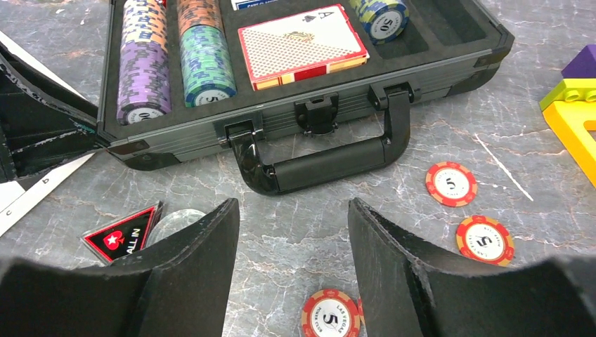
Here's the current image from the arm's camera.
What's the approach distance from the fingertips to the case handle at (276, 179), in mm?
62
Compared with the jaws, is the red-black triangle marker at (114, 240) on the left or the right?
left
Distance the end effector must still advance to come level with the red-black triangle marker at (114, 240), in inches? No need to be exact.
1
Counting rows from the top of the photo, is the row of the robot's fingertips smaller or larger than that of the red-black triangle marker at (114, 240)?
Smaller.
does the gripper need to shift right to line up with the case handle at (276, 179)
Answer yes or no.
No.
